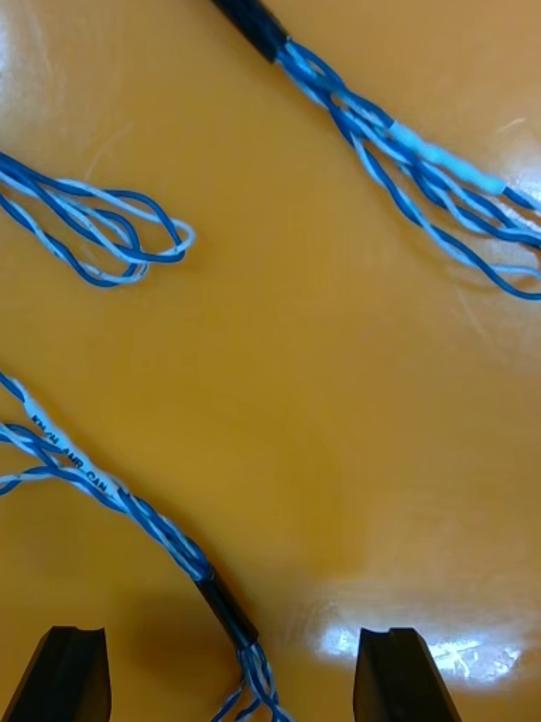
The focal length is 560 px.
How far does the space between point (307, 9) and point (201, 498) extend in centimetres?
8.7

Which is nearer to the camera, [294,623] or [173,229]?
[173,229]

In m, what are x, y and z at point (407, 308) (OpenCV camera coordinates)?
(0.025, -0.009, 0.102)

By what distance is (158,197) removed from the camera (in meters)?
0.094

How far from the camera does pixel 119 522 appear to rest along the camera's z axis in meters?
0.109

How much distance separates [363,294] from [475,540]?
0.057 meters

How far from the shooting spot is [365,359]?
0.342 ft

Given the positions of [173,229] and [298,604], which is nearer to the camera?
[173,229]

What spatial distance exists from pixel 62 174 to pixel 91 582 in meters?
0.080

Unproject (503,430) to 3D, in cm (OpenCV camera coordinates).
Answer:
(4.5, 1.3, 11.0)

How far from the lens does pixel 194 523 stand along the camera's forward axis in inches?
4.33

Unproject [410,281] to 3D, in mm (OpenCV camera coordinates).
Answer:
(25, -14, 101)

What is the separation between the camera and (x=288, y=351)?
0.103m

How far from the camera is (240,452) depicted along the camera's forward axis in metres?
0.107

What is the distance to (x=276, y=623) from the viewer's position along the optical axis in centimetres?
11.8

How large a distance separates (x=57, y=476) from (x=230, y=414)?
1.41 inches

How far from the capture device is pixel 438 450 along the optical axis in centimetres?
11.0

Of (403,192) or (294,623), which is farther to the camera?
(294,623)

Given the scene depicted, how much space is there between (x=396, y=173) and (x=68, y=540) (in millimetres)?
93

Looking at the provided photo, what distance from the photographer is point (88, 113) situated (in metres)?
0.090

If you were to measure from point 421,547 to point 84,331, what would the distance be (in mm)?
80
